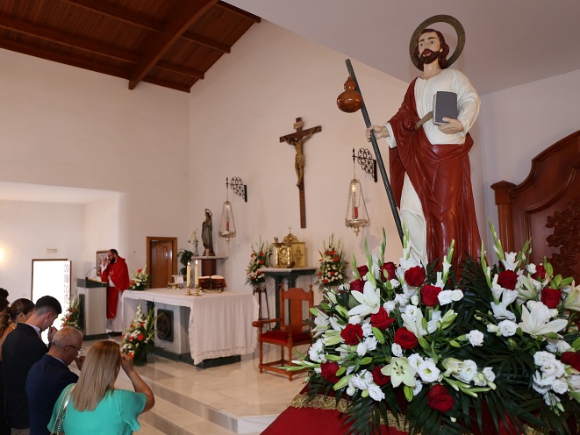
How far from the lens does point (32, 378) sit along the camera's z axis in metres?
2.50

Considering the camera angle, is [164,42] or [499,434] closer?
[499,434]

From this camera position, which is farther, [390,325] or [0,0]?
[0,0]

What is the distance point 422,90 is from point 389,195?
57cm

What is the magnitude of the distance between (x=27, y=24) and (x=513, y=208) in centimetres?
905

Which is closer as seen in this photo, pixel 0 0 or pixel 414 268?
pixel 414 268

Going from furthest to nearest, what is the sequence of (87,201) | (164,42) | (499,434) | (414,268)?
(87,201) > (164,42) > (414,268) > (499,434)

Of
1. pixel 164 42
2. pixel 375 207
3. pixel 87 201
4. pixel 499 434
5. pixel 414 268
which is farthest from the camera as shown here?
pixel 87 201

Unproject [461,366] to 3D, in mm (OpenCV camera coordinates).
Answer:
(536, 463, 1438)

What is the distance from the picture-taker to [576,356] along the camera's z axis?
1478 mm

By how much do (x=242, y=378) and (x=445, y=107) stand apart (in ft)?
14.7

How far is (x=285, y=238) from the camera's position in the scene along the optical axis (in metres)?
8.06

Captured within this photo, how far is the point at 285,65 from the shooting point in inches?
350

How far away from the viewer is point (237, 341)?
6.23m

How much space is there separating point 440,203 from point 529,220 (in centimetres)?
230

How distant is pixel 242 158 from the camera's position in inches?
384

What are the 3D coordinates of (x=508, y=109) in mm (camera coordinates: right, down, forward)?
(1951, -968, 4130)

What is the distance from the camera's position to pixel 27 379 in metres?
2.53

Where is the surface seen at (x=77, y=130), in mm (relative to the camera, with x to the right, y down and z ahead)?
(-4527, -1862, 9741)

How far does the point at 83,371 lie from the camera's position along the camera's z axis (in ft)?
7.37

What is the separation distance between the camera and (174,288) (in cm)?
738

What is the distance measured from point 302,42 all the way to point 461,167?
7.00 meters

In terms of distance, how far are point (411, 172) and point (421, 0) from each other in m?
1.15
